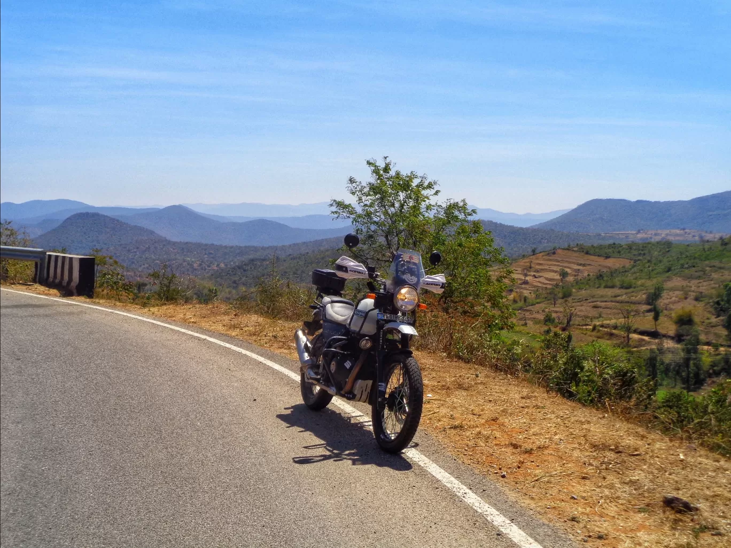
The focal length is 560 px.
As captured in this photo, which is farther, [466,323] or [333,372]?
[466,323]

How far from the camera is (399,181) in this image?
18.8 meters

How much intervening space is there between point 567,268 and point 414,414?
131 ft

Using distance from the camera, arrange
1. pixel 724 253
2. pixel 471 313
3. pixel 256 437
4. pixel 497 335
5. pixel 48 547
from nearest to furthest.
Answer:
pixel 48 547
pixel 256 437
pixel 497 335
pixel 471 313
pixel 724 253

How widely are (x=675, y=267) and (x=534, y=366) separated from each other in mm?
32040

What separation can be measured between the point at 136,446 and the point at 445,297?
11.9 meters

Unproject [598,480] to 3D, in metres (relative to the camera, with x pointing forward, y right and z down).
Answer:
(4.29, 1.77, 1.57)

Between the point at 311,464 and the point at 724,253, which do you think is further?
the point at 724,253

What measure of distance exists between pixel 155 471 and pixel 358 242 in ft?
8.32

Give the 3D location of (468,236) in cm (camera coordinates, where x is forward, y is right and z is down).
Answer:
(1917, 351, -126)

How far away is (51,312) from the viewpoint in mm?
11664

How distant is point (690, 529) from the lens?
3.53 metres

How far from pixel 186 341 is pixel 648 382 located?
694 centimetres

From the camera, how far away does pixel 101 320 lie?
1102cm

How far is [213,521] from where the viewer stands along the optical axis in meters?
3.71

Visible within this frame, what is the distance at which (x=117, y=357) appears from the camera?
823 cm

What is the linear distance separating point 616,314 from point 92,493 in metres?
17.1

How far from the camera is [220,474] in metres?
4.43

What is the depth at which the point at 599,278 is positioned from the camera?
40.2m

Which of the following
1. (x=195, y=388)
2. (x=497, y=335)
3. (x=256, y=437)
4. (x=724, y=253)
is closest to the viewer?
(x=256, y=437)

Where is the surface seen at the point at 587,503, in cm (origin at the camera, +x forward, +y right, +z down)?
(392, 154, 160)

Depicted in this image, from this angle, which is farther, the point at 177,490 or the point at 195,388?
the point at 195,388

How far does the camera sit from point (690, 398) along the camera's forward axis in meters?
6.85
